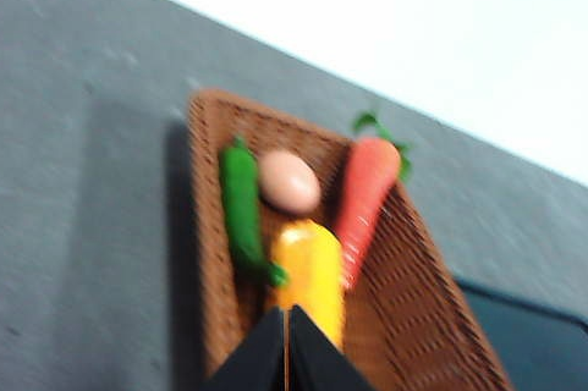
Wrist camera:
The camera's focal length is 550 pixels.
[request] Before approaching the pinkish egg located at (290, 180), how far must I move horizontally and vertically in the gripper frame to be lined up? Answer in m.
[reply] right by 0.002 m, down by 0.073 m
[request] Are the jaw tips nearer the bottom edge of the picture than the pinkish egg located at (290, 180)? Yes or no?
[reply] yes
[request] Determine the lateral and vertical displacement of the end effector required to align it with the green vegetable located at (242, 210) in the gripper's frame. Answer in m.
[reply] left by 0.031 m, down by 0.077 m
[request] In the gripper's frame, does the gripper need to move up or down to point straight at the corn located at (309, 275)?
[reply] down
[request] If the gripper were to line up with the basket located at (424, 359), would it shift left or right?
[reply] right
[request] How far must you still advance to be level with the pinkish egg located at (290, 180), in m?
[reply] 0.296 m
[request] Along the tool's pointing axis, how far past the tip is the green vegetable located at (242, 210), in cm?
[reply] 24.5 cm
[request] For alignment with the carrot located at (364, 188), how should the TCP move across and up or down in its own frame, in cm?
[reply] right by 6.1 cm, down by 8.4 cm
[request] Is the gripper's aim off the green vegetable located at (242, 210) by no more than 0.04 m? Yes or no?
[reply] no
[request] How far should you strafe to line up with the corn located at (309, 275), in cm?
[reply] right by 1.3 cm
